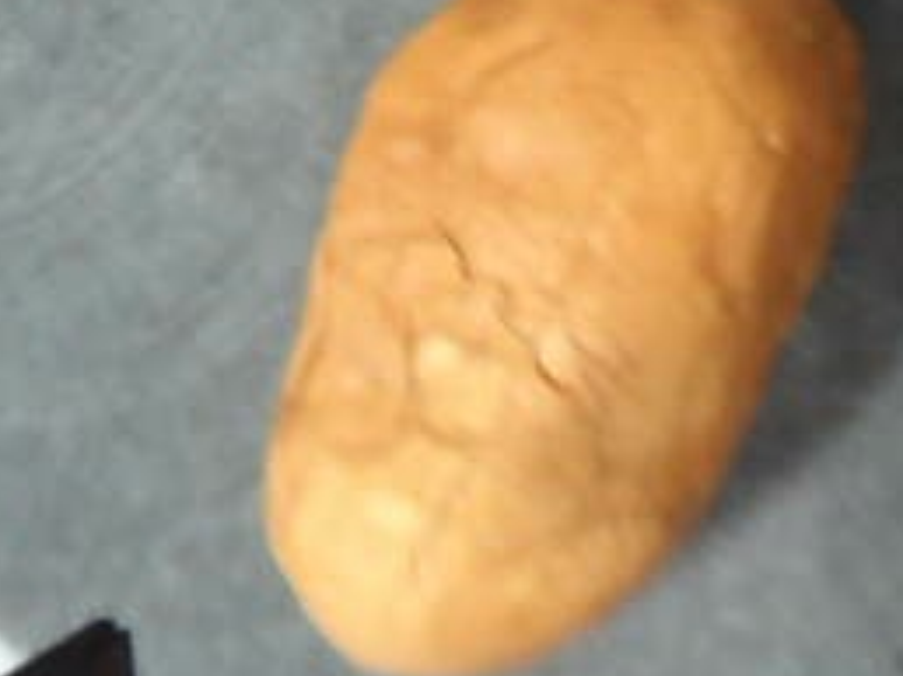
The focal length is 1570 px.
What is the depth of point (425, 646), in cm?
16.7
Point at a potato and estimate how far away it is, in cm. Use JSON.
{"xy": [561, 299], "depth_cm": 15.7}
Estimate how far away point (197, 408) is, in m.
0.223
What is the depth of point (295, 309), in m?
0.218
